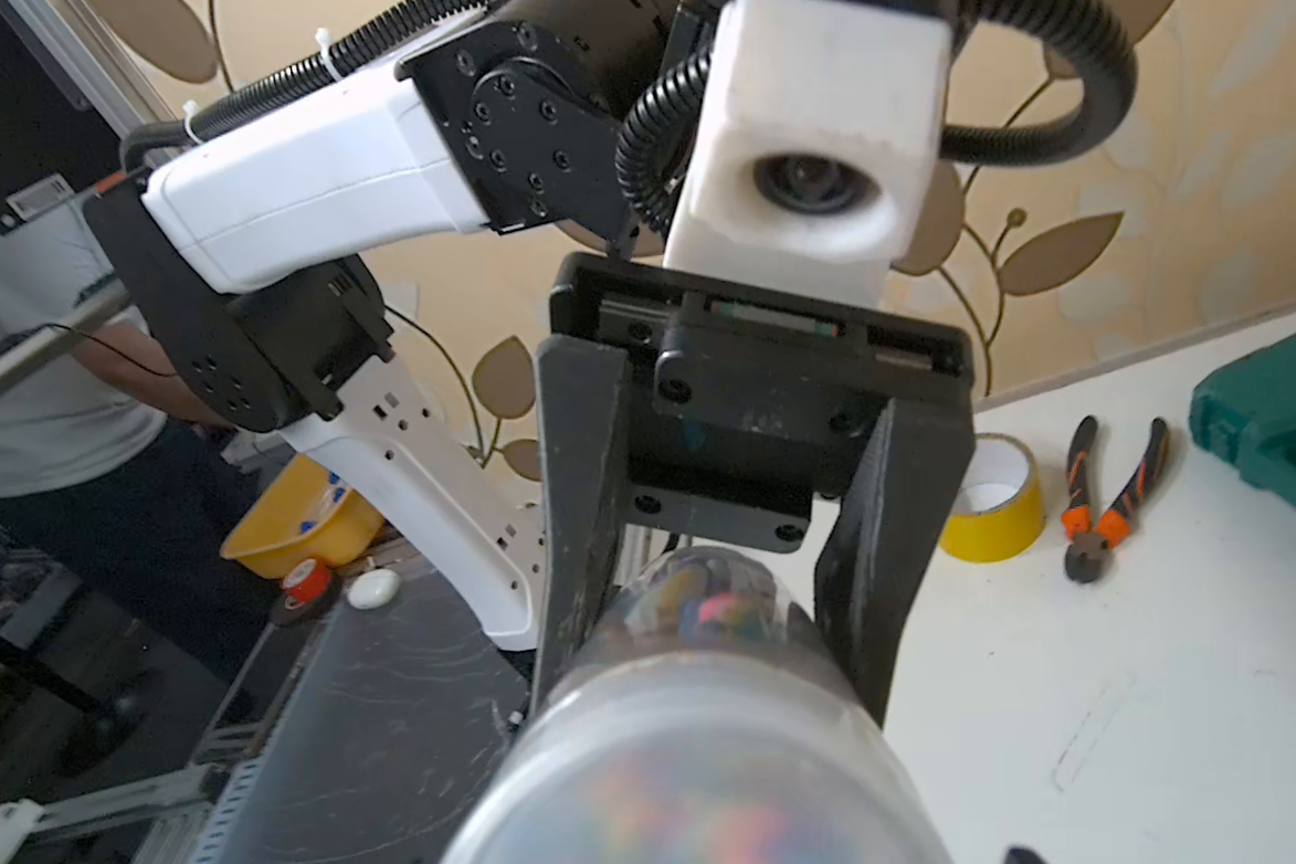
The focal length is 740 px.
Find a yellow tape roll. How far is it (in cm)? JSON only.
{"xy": [998, 518], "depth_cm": 55.2}
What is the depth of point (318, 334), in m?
0.39
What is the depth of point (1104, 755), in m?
0.45
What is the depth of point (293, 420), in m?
0.39
